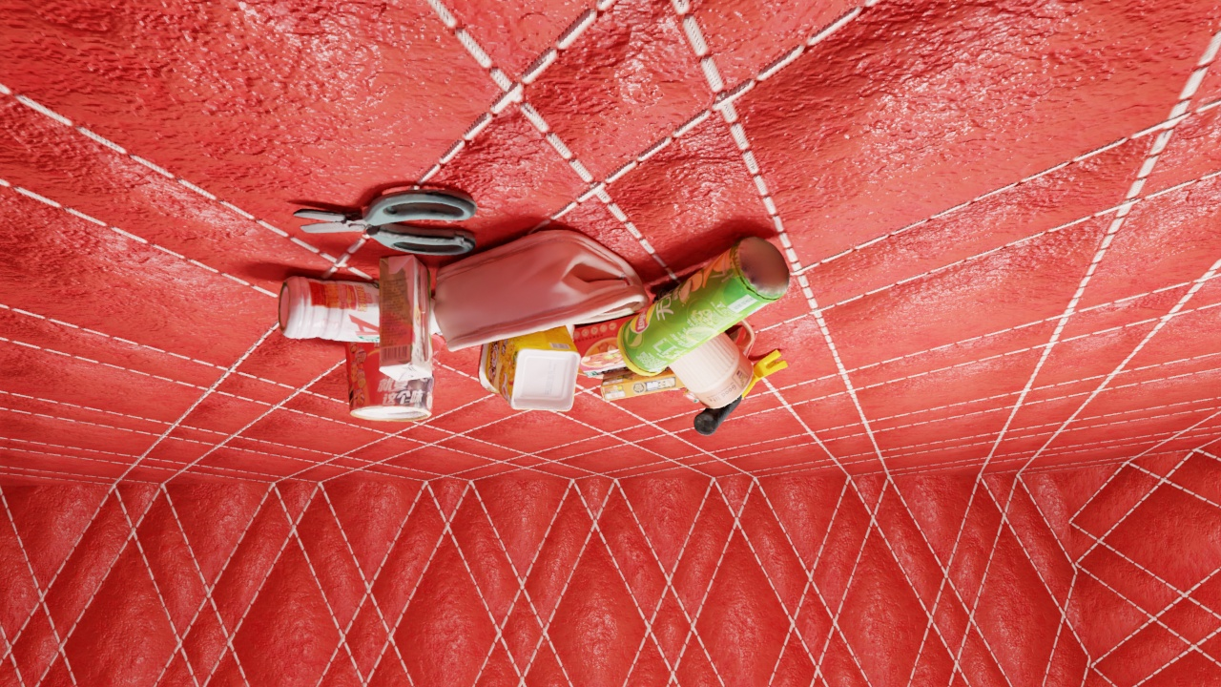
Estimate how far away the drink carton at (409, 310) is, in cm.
90.6
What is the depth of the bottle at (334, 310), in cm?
98.9
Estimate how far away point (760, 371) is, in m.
1.236
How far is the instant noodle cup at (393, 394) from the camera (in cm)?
119.7
